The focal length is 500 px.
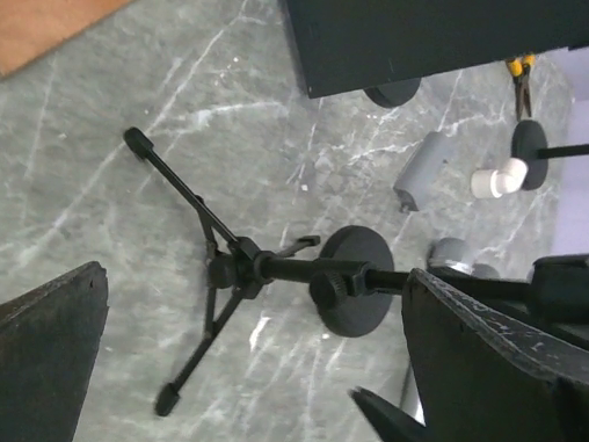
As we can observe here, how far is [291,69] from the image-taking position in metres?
0.447

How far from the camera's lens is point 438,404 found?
0.118 metres

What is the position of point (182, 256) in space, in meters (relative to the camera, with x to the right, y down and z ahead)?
(-0.084, 0.027, 0.372)

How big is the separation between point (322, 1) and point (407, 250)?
11.78 inches

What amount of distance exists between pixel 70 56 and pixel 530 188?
702 mm

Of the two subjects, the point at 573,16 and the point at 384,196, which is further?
the point at 384,196

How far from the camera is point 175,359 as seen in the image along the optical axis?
369 mm

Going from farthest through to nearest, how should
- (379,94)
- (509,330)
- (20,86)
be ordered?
(379,94) > (20,86) > (509,330)

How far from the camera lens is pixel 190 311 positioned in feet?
1.237

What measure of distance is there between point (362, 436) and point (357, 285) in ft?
1.036

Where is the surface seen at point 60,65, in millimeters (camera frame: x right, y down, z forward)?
(-148, -99, 309)

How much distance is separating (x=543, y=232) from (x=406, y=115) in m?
0.421

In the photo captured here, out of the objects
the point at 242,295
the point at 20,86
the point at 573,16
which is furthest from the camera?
the point at 242,295

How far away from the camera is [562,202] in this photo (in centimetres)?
93.3

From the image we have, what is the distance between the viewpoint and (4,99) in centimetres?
28.7

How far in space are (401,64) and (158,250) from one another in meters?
0.210

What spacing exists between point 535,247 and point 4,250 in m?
0.779

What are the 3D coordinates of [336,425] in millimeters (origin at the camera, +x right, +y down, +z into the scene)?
(41, 200, 494)

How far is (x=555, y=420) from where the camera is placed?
0.070 meters

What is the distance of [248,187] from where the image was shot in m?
0.415

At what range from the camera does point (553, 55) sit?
87.4cm

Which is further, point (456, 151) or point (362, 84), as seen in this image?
point (456, 151)

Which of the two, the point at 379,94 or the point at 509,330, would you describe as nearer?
the point at 509,330
